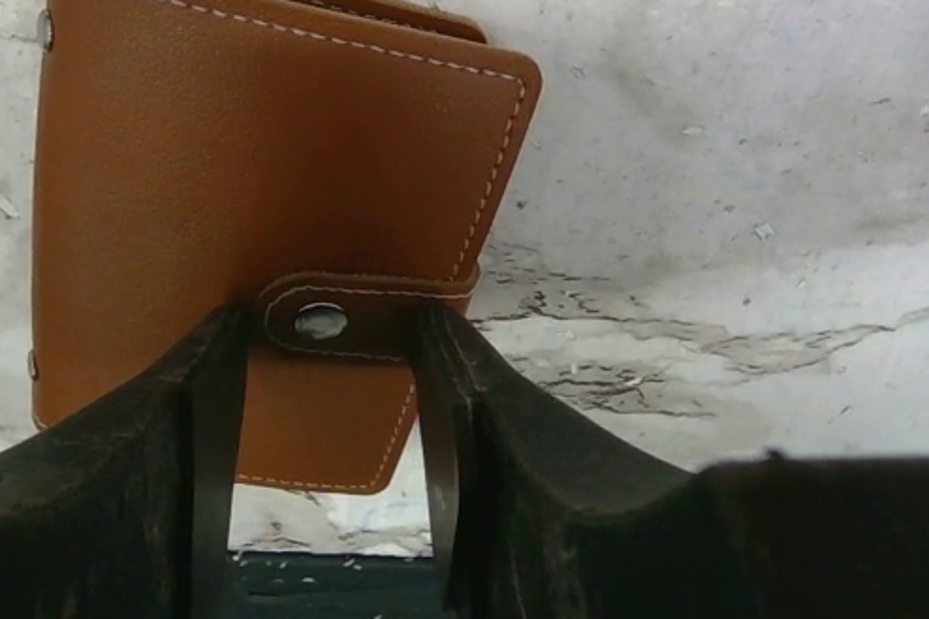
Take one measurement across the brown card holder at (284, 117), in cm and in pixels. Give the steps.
True span ~ 7.7 cm
Opposite edges: (37, 166), (475, 282)
Span in the image = sqrt((475 - 37)**2 + (282 - 166)**2) = 453 px
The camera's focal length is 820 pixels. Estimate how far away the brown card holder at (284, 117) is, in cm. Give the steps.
Distance = focal length * true span / span in the image = 820 * 7.7 / 453 = 13.9 cm
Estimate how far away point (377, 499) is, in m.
0.203
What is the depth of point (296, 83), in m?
0.125
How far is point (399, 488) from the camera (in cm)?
20.1
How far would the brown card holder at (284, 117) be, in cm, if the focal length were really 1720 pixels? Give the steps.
Distance = focal length * true span / span in the image = 1720 * 7.7 / 453 = 29.2 cm
